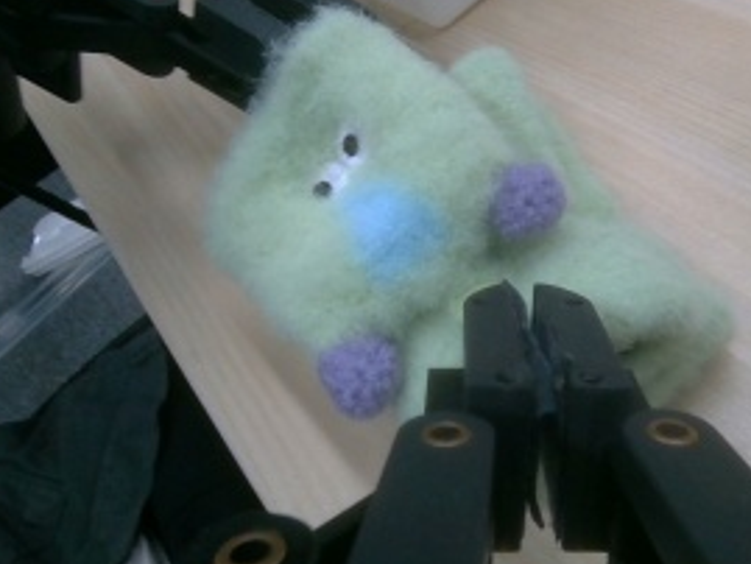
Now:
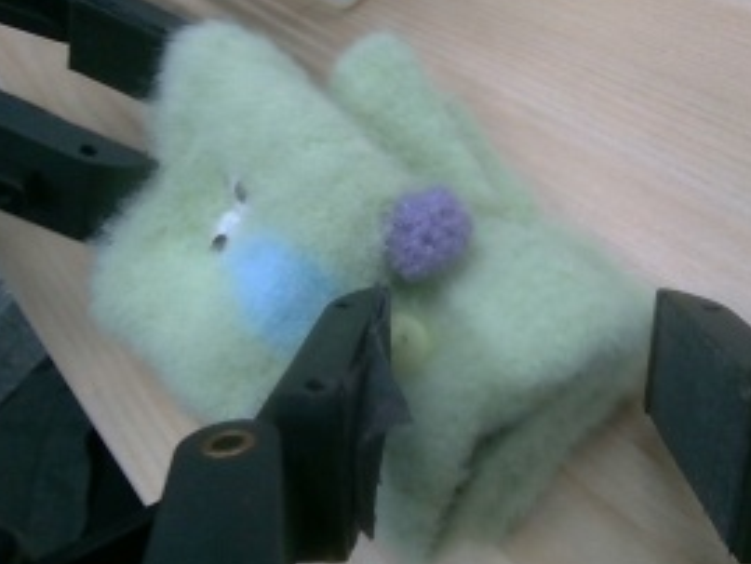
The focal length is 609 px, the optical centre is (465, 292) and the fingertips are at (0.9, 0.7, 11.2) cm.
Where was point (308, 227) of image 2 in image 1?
[426, 175]
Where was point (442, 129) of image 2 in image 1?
[535, 134]
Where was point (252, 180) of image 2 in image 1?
[379, 132]
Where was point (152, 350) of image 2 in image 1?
[258, 280]
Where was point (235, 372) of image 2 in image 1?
[335, 298]
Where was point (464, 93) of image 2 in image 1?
[551, 106]
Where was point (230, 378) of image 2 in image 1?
[329, 303]
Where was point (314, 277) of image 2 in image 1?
[423, 218]
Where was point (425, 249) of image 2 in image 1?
[527, 210]
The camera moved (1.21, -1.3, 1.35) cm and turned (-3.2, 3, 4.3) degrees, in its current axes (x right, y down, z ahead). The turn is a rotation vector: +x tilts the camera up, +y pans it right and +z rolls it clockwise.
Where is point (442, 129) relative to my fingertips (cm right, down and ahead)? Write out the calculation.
Same point in image 1: (535, 134)
Lens distortion: small
With the camera's turn undone = (535, 134) rotated by (3.2, -3, -4.3) degrees = (490, 94)
Parallax in x = 490 - 442 = 48 px
Pixels from centre = 490 - 465 = 25 px
Depth = (focal length × move right - pixels from centre × move ahead) / parallax = (609 × 1.21 - 25 × 1.35) / 48 = (736.89 - 33.75) / 48 = 703.14 / 48 = 14.6 cm
Right of the camera = (x - centre x) × depth / focal length = (442 - 465) × 14.6 / 609 = -0.6 cm
Down from the camera = (y - centre y) × depth / focal length = (129 - 292) × 14.6 / 609 = -3.9 cm
Offset = (right, down, depth) - fingertips = (-0.6, -3.9, 14.6) - (0.9, 0.7, 11.2) = (-1.5, -4.6, 3.4) cm
If I closed now, would that point be between the fingertips? no
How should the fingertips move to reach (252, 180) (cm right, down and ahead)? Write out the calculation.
Same point in image 1: (379, 132)
Lens distortion: small
With the camera's turn undone = (379, 132) rotated by (3.2, -3, -4.3) degrees = (331, 102)
Parallax in x = 331 - 252 = 79 px
Pixels from centre = 331 - 465 = -134 px
Depth = (focal length × move right - pixels from centre × move ahead) / parallax = (609 × 1.21 - (-134) × 1.35) / 79 = (736.89 - (-180.9)) / 79 = 917.79 / 79 = 11.6 cm
Right of the camera = (x - centre x) × depth / focal length = (252 - 465) × 11.6 / 609 = -4.1 cm
Down from the camera = (y - centre y) × depth / focal length = (180 - 292) × 11.6 / 609 = -2.1 cm
Offset = (right, down, depth) - fingertips = (-4.1, -2.1, 11.6) - (0.9, 0.7, 11.2) = (-5.0, -2.8, 0.4) cm
If I closed now, would that point be between the fingertips? no
